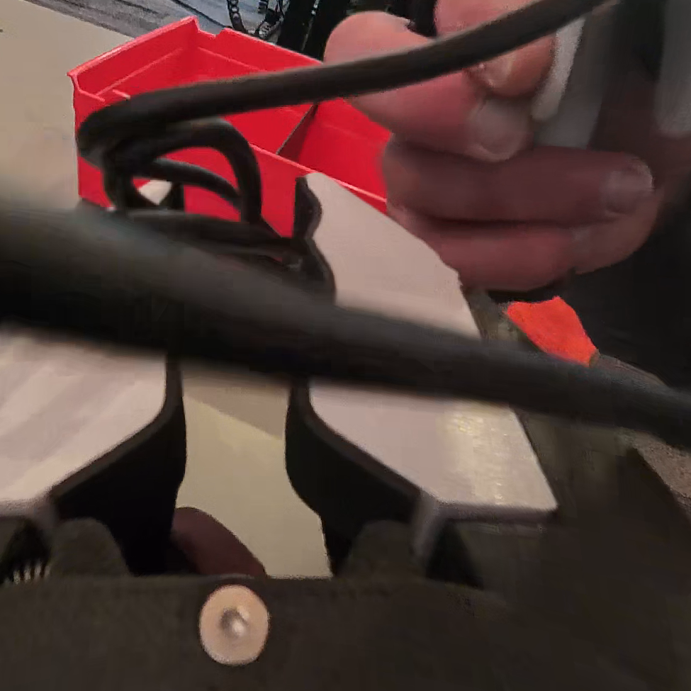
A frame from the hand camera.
The image puts pixel (14, 127) at a depth of 42.9 cm.
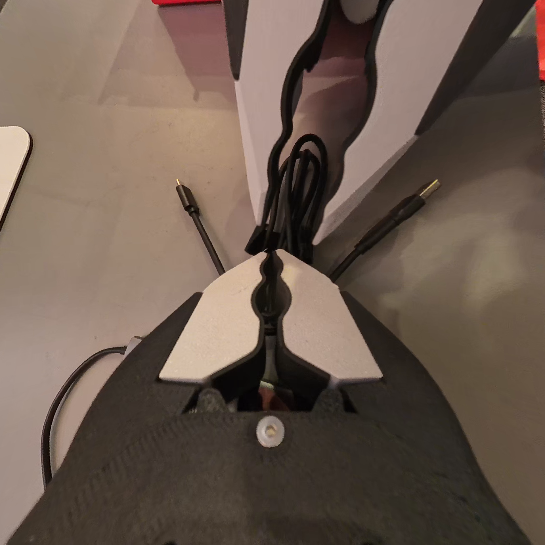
The image puts pixel (46, 122) at a depth of 23.1 cm.
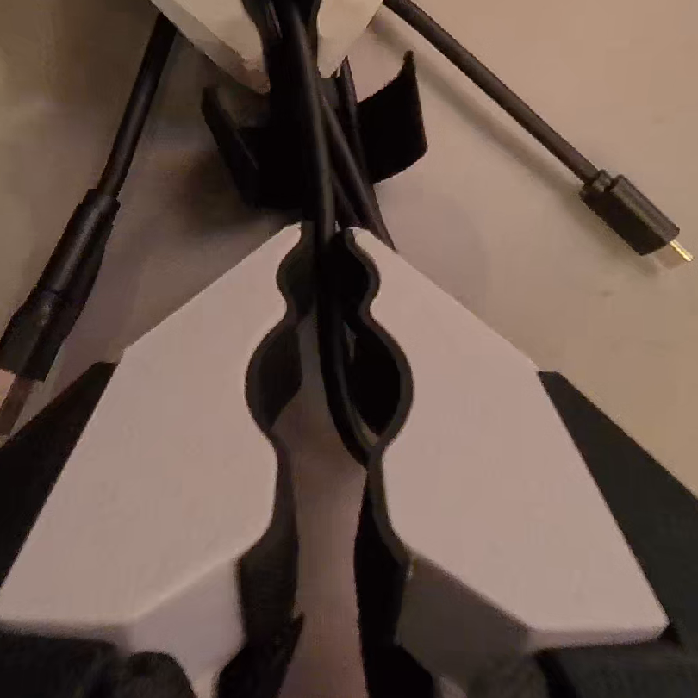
The image puts pixel (58, 115) at a depth of 15.6 cm.
